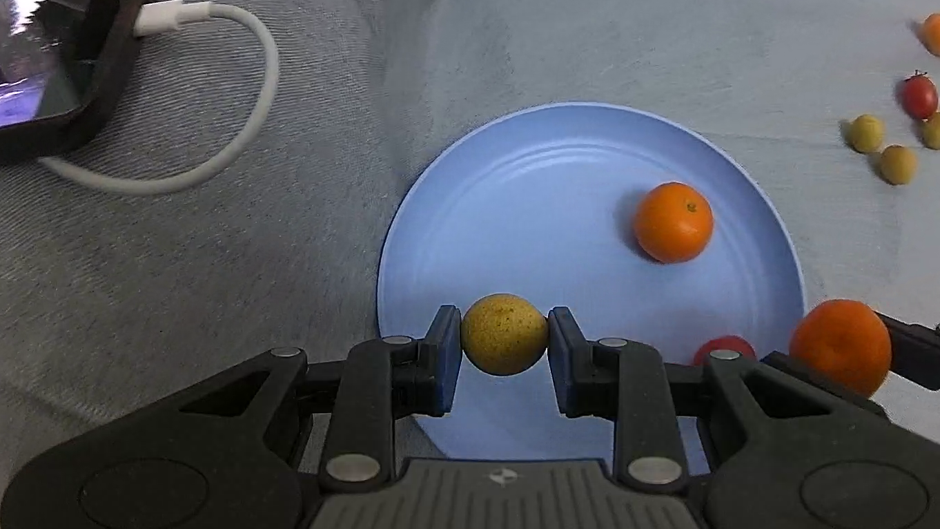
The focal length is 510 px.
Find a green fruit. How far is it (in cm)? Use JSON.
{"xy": [865, 133], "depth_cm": 28.1}
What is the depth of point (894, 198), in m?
0.270
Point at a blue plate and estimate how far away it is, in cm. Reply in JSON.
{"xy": [527, 208], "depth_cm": 25.0}
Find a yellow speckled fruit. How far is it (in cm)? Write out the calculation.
Pixel: (504, 332)
Opposite edges: (504, 293), (504, 375)
Size in pixels = 375 − 293 = 82 px
Actual size ≈ 2.3 cm
Distance from the camera = focal length × actual size ÷ size in pixels = 510 × 2.3 ÷ 82 = 14.3 cm
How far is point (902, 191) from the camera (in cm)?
27.2
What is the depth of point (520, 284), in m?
0.232
